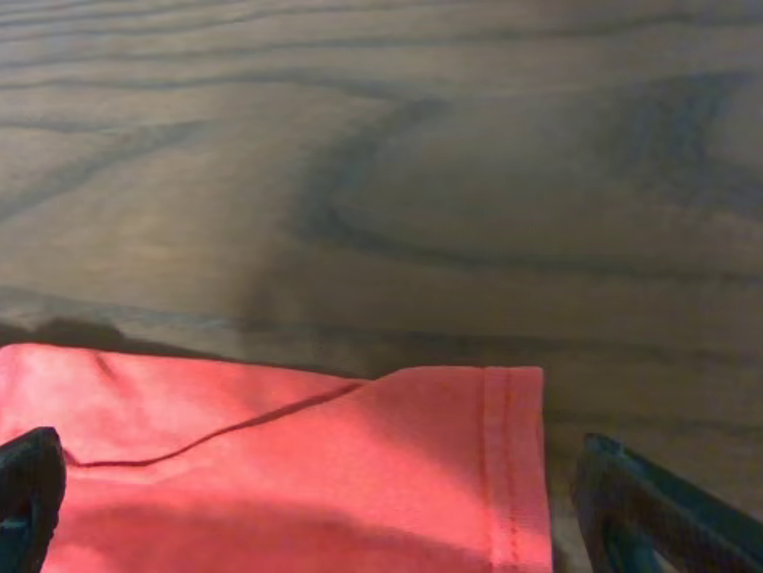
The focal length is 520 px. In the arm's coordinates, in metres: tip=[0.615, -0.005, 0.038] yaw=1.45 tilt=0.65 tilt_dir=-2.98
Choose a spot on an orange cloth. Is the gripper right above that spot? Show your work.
Orange cloth: at (253, 468)
Going straight down, the gripper lands at: (350, 448)
Gap right in the image ≈ -0.026 m
Gap up in the image ≈ -0.006 m
Image right, in the arm's axes = (cos(yaw), sin(yaw)) = (cos(1.45), sin(1.45)) = (0.121, 0.993)
Image up, in the arm's axes = (-sin(yaw), cos(yaw)) = (-0.993, 0.121)
Move = gap right × image right + gap up × image up = -0.026 × (0.121, 0.993) + (-0.006) × (-0.993, 0.121) = (0.003, -0.027) m
New position = tip + move = (0.615, -0.005) + (0.003, -0.027) = (0.618, -0.032) m
Length of the move = √(0.003² + (-0.027)²) = 0.027 m
Lined up (within 0.02 m)? 0.027 ≥ 0.02, so no
